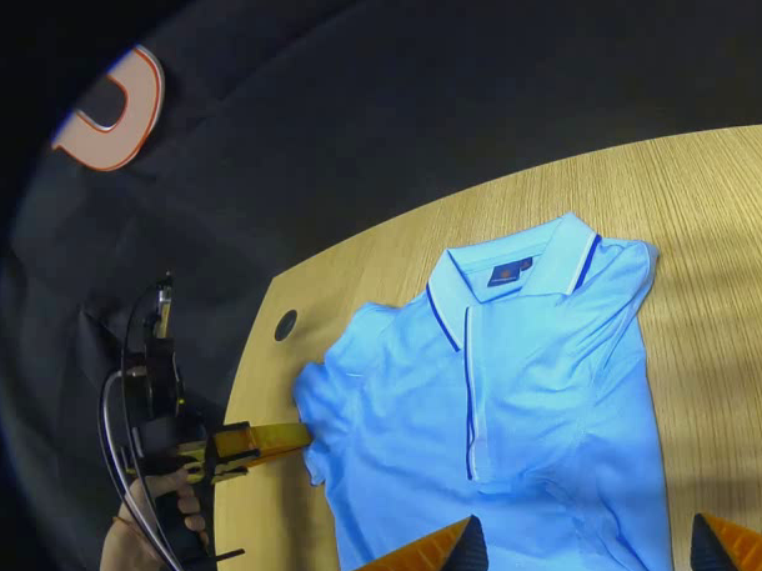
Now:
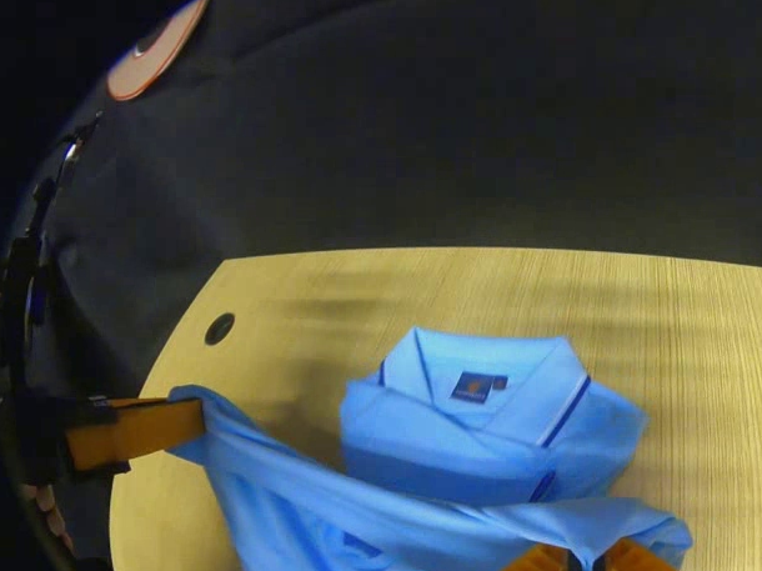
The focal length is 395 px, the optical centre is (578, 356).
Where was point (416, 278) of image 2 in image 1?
[440, 221]
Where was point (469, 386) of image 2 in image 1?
[501, 274]
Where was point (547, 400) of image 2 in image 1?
[567, 258]
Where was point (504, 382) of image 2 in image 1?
[529, 262]
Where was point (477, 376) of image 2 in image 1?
[507, 265]
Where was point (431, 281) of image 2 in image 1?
[453, 219]
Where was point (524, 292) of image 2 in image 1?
[530, 200]
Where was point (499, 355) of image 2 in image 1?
[520, 244]
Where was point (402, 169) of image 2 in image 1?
[394, 138]
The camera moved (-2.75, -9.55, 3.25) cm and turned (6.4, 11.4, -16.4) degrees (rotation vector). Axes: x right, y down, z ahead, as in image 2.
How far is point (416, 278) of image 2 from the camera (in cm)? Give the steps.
Match in image 1: (440, 221)
Lens distortion: too large to triangulate
Depth ~ 38.0 cm
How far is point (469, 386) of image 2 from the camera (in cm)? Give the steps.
Match in image 1: (501, 274)
Lens distortion: too large to triangulate
Depth ~ 29.8 cm
